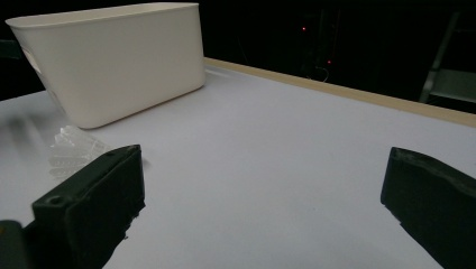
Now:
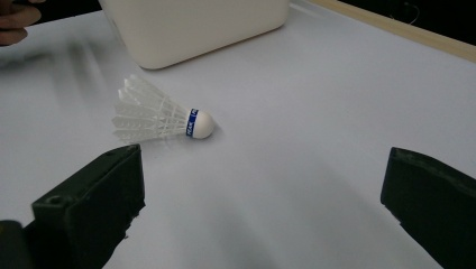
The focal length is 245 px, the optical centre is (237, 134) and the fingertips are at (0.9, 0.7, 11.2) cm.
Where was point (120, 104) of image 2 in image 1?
[56, 147]
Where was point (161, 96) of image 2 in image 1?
[93, 139]
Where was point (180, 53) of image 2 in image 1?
[114, 112]
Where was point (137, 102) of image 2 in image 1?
[72, 144]
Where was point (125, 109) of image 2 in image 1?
[60, 150]
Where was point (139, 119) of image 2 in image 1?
[74, 157]
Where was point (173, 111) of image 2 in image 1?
[104, 149]
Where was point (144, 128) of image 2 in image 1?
[78, 165]
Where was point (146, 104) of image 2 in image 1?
[80, 145]
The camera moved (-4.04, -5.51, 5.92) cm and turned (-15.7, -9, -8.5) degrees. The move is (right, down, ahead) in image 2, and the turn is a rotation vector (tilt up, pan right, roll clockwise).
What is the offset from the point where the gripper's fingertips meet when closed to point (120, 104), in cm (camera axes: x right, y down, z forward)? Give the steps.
In image 1: (56, 147)
Lens distortion: small
Without the rotation = (56, 147) rotated by (15.7, 9, 8.5) degrees = (109, 58)
Disparity in y = 58 − 104 = -46 px
Pixels from centre = 58 − 134 = -76 px
Depth = (focal length × move down − pixels from centre × move ahead) ÷ disparity = (245 × (-5.51) − (-76) × 5.92) ÷ (-46) = (-1349.95 − (-449.92)) ÷ (-46) = -900.03 ÷ (-46) = 19.6 cm
Right of the camera = (x − centre x) × depth ÷ focal length = (120 − 237) × 19.6 ÷ 245 = -9.4 cm
Down from the camera = (y − centre y) × depth ÷ focal length = (104 − 134) × 19.6 ÷ 245 = -2.4 cm
Offset = (right, down, depth) − fingertips = (-9.4, -2.4, 19.6) − (0.9, 0.7, 11.2) = (-10.3, -3.1, 8.4) cm
Between the fingers? no
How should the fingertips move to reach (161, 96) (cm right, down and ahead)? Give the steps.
In image 1: (93, 139)
Lens distortion: small
Without the rotation = (93, 139) rotated by (15.7, 9, 8.5) degrees = (142, 55)
Disparity in y = 55 − 96 = -41 px
Pixels from centre = 55 − 134 = -79 px
Depth = (focal length × move down − pixels from centre × move ahead) ÷ disparity = (245 × (-5.51) − (-79) × 5.92) ÷ (-41) = (-1349.95 − (-467.68)) ÷ (-41) = -882.27 ÷ (-41) = 21.5 cm
Right of the camera = (x − centre x) × depth ÷ focal length = (161 − 237) × 21.5 ÷ 245 = -6.7 cm
Down from the camera = (y − centre y) × depth ÷ focal length = (96 − 134) × 21.5 ÷ 245 = -3.3 cm
Offset = (right, down, depth) − fingertips = (-6.7, -3.3, 21.5) − (0.9, 0.7, 11.2) = (-7.6, -4.0, 10.3) cm
Between the fingers? no
